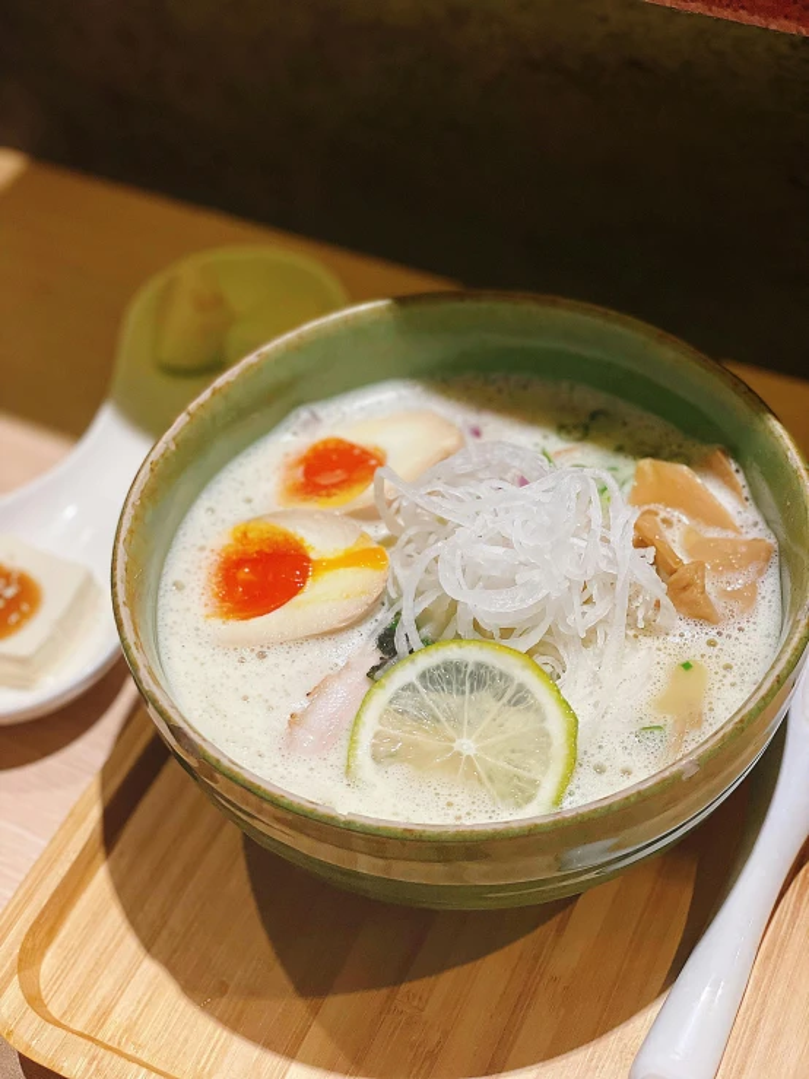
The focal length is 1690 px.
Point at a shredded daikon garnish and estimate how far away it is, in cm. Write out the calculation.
Pixel: (519, 559)
Edge pixels: (378, 504), (671, 621)
Size in the image = sqrt((671 - 378)^2 + (621 - 504)^2) = 315 px
Physical size: about 7.9 cm
Depth = focal length * physical size / size in the image = 1690 * 7.9 / 315 = 42.4 cm
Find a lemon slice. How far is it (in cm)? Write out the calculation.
Pixel: (469, 723)
Edge pixels: (364, 705), (574, 743)
Size in the image = sqrt((574 - 364)^2 + (743 - 705)^2) = 213 px
Physical size: about 5.1 cm
Depth = focal length * physical size / size in the image = 1690 * 5.1 / 213 = 40.5 cm
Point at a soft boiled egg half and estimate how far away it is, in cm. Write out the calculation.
Pixel: (294, 577)
Edge pixels: (211, 599), (386, 552)
Size in the image = sqrt((386 - 211)^2 + (599 - 552)^2) = 181 px
Physical size: about 4.8 cm
Depth = focal length * physical size / size in the image = 1690 * 4.8 / 181 = 44.8 cm
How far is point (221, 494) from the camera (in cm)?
47.3
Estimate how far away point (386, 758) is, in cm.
40.0
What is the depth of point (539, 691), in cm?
39.7
